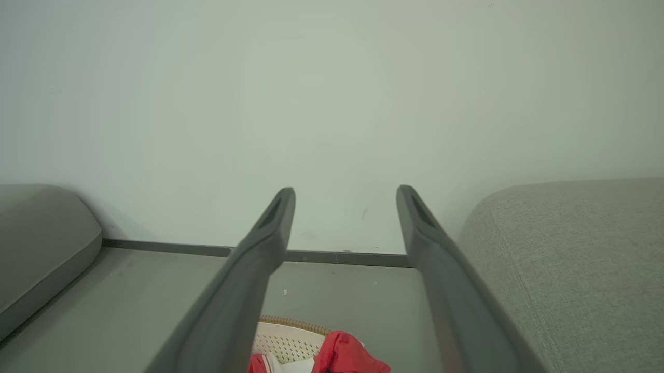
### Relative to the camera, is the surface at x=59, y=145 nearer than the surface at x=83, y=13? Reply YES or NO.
NO.

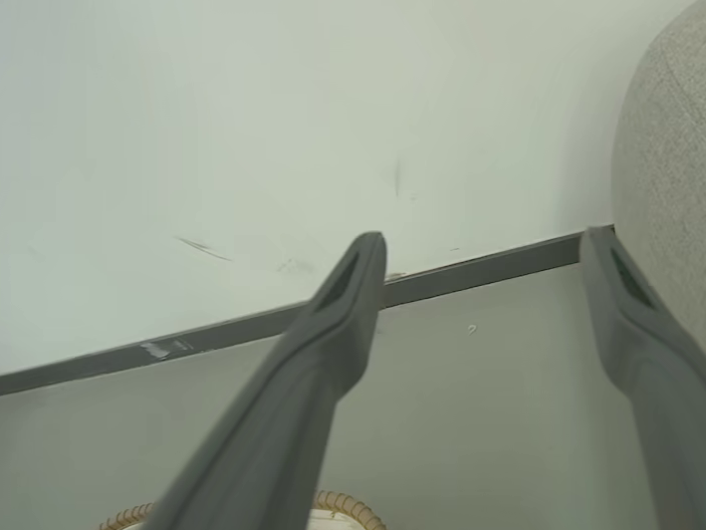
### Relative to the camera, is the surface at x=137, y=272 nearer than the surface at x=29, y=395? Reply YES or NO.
YES.

